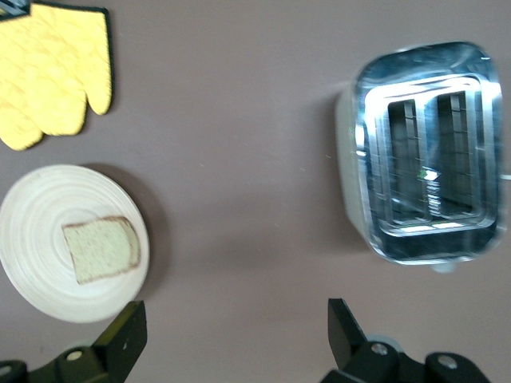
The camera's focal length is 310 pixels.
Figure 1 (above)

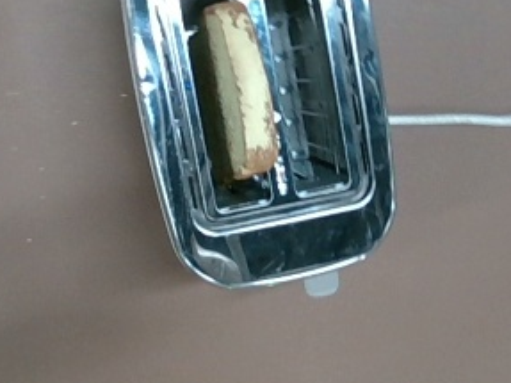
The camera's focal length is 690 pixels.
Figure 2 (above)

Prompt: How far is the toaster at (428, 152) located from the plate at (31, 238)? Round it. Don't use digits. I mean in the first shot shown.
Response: twenty-seven inches

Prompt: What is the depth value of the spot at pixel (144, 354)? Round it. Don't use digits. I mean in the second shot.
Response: twenty-five inches

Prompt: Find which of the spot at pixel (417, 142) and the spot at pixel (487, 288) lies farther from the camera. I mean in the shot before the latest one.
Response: the spot at pixel (487, 288)

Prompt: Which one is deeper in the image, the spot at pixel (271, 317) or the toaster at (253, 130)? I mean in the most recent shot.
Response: the spot at pixel (271, 317)

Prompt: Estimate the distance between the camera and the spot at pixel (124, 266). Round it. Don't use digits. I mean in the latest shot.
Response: twenty-four inches

